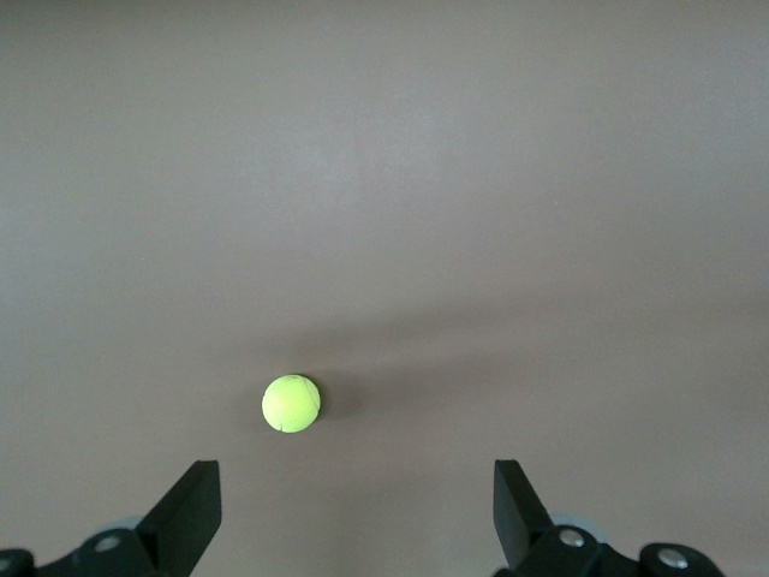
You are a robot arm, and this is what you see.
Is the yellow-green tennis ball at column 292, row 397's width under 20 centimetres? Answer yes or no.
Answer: yes
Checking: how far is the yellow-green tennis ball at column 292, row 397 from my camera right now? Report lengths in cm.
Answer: about 52.9 centimetres
